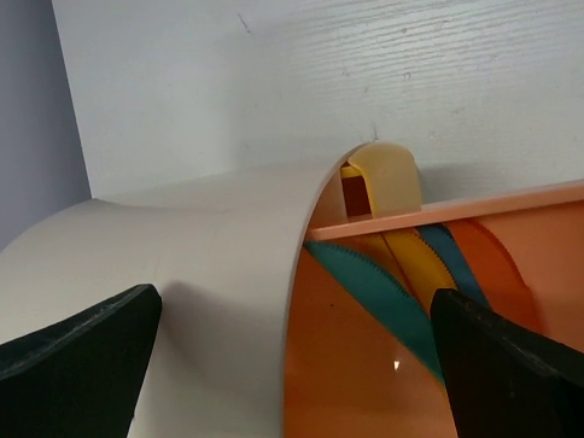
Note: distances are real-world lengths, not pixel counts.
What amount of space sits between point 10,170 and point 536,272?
454 millimetres

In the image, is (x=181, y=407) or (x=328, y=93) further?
(x=328, y=93)

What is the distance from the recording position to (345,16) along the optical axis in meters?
0.334

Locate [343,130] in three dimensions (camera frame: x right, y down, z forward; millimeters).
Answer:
(38, -65, 351)

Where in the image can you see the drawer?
(354, 430)

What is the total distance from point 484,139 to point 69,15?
37.1 cm

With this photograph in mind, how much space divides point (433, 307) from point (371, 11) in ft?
0.807

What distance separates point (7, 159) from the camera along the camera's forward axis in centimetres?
44.2

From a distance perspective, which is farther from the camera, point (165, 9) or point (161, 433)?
point (165, 9)

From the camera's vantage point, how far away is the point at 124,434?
4.82 inches

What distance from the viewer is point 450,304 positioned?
0.428 feet

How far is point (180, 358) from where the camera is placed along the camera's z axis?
0.447ft

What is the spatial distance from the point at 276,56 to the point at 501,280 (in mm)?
268

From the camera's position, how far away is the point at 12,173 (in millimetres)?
445

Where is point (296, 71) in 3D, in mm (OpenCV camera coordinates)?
(4, -109, 357)

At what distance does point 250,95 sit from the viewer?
376 millimetres

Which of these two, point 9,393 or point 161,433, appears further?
point 161,433

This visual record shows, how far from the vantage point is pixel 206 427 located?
0.423 ft
